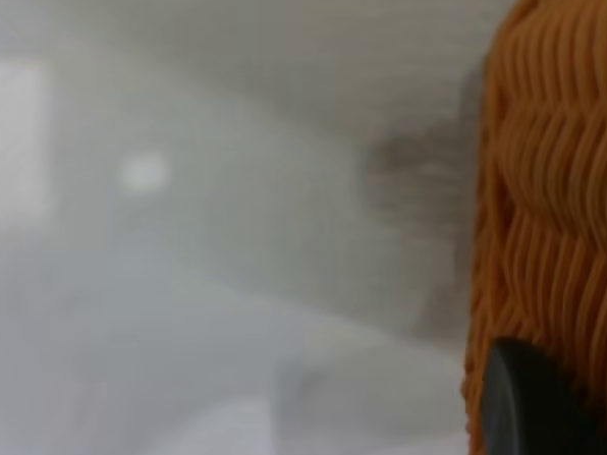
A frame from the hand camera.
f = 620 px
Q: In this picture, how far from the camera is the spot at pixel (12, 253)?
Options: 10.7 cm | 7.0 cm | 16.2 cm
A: 16.2 cm
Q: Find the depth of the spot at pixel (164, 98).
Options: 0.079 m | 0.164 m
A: 0.164 m
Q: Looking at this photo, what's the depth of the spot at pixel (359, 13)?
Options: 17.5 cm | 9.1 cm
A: 17.5 cm
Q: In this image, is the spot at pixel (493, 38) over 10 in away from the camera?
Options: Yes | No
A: No
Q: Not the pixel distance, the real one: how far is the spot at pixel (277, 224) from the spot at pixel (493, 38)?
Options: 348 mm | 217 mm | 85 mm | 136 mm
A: 85 mm
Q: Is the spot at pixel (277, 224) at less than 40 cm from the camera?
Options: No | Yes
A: Yes
